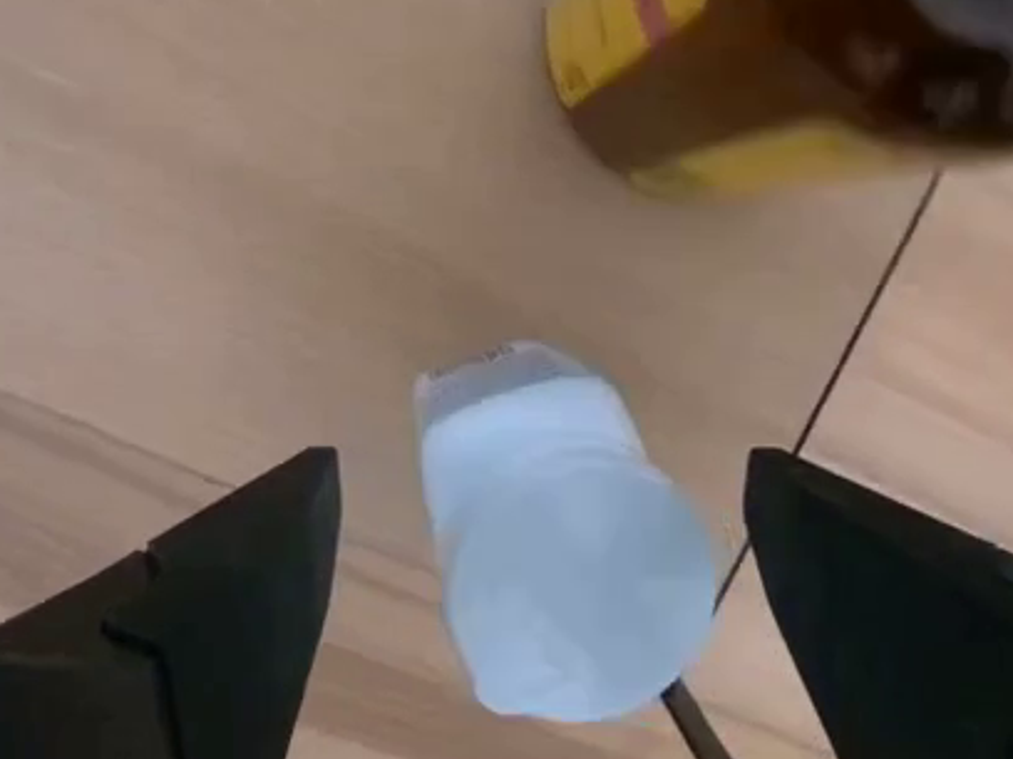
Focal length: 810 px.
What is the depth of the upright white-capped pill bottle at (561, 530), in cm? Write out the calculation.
True span ≈ 3.5 cm
Edges: (444, 574), (679, 487)
Apparent span = sqrt((679 - 444)^2 + (574 - 487)^2) = 251 px
Depth = focal length * true span / apparent span = 810 * 3.5 / 251 = 11.3 cm
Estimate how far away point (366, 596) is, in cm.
24.6
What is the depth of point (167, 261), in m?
0.187
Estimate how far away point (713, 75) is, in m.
0.103
